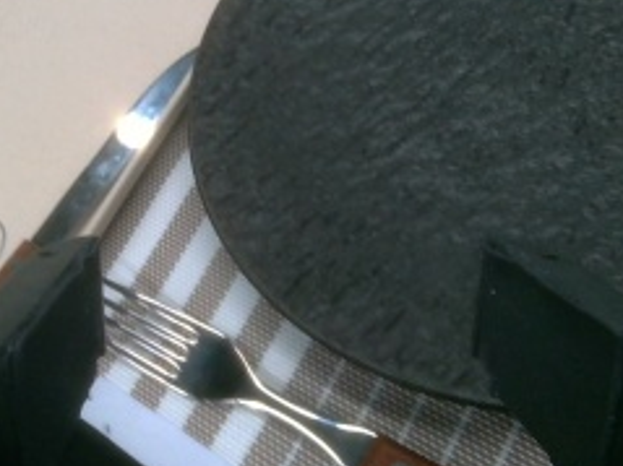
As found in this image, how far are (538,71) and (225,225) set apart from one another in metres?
0.11

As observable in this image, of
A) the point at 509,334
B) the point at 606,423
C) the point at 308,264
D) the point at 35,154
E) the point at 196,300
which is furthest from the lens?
the point at 35,154

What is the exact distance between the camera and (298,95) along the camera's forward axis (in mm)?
196

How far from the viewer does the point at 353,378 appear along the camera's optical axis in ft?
0.57

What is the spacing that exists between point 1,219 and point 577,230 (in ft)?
0.67

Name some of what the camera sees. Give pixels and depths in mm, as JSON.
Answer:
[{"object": "black textured plate", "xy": [533, 126], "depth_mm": 186}, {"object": "wooden-handled fork", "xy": [241, 378], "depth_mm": 179}, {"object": "knife", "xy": [108, 167], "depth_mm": 209}]

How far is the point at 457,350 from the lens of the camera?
156 millimetres

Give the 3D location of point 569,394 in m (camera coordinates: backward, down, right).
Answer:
(-0.081, 0.022, 0.034)

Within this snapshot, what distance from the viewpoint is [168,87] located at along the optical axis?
0.22 m

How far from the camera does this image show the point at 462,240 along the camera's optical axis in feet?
0.57

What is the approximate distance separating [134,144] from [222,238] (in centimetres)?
6.5

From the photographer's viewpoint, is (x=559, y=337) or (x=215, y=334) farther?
(x=215, y=334)

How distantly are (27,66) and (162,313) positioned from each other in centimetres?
13.7

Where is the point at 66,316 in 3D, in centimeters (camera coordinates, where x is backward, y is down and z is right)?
(-7.9, 1.2, -3.6)

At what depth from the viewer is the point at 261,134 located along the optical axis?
0.19m

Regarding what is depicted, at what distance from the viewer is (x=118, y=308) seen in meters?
0.19

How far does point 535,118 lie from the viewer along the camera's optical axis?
18.7 cm

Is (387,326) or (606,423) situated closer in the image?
(606,423)
